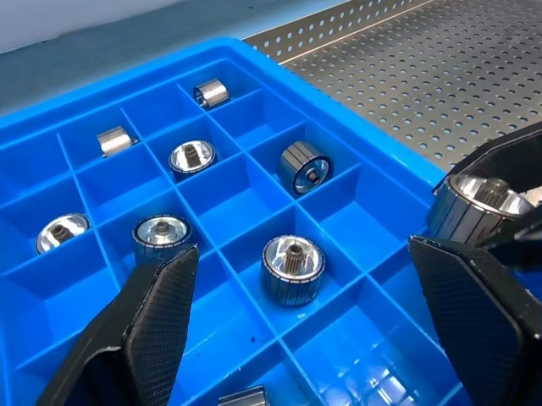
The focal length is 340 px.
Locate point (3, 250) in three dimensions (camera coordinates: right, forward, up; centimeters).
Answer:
(-15.3, 18.8, -2.7)

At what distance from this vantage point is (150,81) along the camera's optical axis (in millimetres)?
265

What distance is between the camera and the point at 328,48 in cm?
39.5

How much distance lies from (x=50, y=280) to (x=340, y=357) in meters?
0.168

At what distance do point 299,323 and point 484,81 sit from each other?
1.101 feet

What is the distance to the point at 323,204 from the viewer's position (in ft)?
0.685

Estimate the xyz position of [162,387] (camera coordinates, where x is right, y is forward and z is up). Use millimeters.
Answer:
(-24, 74, -41)

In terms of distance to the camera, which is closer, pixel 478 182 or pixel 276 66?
pixel 478 182

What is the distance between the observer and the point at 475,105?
0.318m

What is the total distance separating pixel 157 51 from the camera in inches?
16.17

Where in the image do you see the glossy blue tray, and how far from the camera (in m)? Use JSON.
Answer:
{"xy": [356, 211], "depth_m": 0.223}

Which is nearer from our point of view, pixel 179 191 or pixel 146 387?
pixel 146 387

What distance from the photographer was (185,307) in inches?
3.70

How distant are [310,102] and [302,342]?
0.495ft

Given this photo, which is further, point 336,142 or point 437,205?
point 336,142

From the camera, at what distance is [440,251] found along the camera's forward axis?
87 mm

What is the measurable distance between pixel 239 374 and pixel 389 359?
76 mm

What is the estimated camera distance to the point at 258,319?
165 mm
